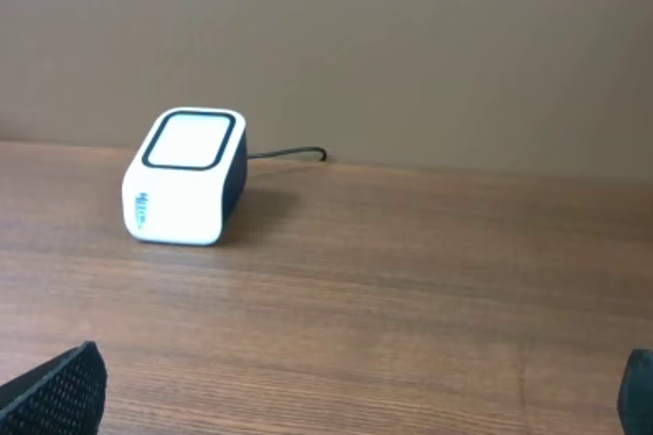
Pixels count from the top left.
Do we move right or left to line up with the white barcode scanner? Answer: left
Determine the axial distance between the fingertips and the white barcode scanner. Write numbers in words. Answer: fourteen inches
